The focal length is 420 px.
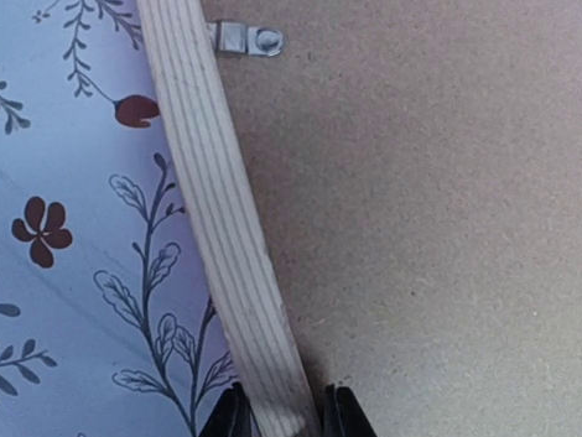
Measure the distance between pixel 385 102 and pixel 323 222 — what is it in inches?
1.47

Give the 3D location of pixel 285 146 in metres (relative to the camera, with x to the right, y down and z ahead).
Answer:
(-0.001, -0.018, 0.105)

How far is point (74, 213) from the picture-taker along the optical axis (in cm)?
9.7

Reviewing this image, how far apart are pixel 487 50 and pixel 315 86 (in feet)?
0.200

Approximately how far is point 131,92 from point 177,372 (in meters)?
0.074

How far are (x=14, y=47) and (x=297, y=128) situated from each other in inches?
3.23

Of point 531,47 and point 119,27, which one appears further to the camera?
point 531,47

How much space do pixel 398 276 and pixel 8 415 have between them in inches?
4.55

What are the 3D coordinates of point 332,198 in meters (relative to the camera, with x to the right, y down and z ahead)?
(0.011, -0.005, 0.108)

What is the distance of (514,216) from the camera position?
0.119 metres

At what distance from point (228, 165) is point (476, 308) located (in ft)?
0.273

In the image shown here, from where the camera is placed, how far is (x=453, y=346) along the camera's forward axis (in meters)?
0.115

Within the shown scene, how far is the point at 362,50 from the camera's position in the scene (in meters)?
0.109

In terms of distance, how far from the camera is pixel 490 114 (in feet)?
0.384

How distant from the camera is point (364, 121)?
109 mm

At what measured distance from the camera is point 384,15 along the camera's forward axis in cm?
11.1

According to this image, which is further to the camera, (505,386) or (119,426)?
(505,386)

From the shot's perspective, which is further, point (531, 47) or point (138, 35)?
point (531, 47)

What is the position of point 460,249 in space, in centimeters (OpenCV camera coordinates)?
(4.8, 0.9, 11.5)

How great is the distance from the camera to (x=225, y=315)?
89 mm

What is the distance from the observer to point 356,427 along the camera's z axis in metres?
0.076
